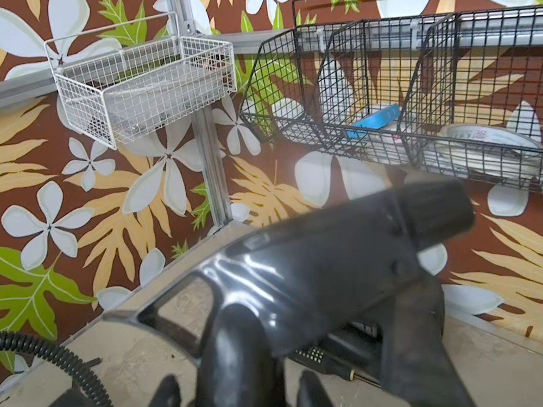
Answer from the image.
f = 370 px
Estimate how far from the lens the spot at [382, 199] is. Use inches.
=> Roughly 4.4in.
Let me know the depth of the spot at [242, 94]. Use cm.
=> The camera is 72.0cm from the spot at [242, 94].
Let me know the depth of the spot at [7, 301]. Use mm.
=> Roughly 583mm from the viewpoint.
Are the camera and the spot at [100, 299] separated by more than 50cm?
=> Yes.
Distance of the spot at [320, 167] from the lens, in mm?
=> It's about 680mm away.
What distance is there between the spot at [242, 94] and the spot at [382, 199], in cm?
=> The distance is about 64.8cm.
